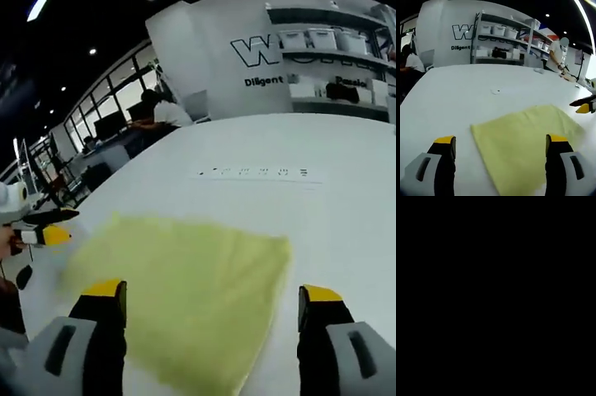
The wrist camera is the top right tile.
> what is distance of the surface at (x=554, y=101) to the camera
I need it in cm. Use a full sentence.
Looking through the camera, the surface at (x=554, y=101) is about 38.3 cm away.
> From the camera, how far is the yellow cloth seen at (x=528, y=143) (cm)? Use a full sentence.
The yellow cloth seen at (x=528, y=143) sits 18.2 cm from the camera.
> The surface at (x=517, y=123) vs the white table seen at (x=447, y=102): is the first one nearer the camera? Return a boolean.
True
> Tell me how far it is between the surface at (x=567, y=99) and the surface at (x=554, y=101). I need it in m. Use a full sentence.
From the surface at (x=567, y=99) to the surface at (x=554, y=101) it is 0.175 m.
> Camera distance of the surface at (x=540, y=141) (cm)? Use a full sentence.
The camera sees the surface at (x=540, y=141) at a depth of 18.8 cm.
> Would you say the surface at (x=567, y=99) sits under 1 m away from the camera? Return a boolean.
True
